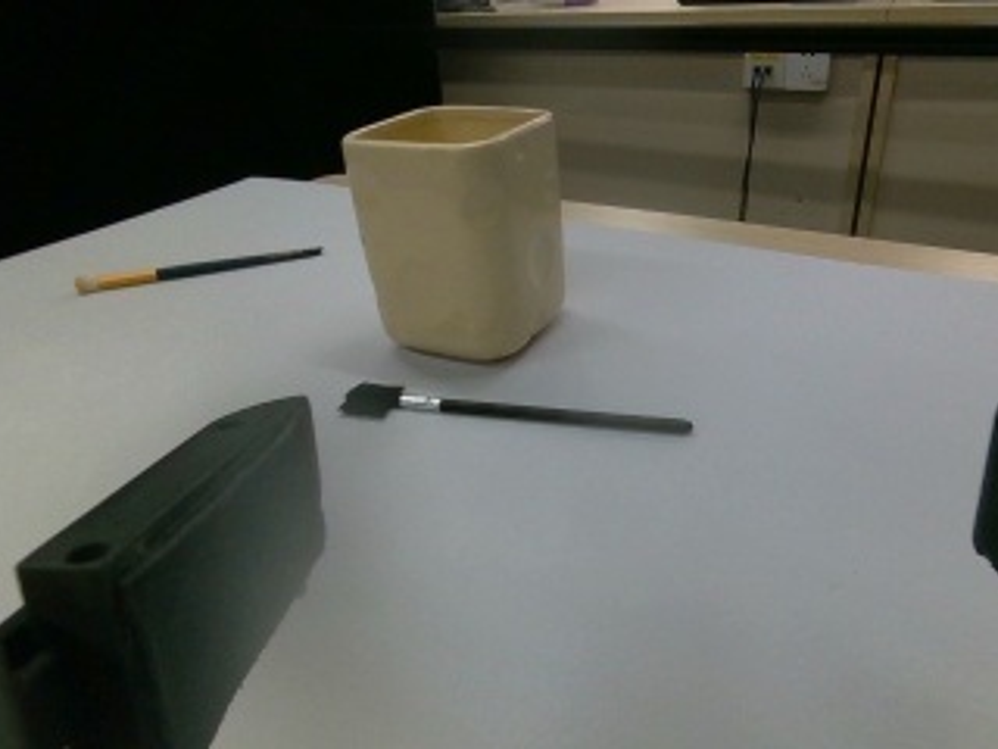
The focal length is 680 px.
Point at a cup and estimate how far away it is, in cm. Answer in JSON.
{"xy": [450, 163], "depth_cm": 28.5}
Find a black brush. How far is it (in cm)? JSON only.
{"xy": [372, 397], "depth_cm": 32.2}
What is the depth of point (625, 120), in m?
1.572
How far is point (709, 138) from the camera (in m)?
1.516
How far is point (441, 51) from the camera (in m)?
1.669
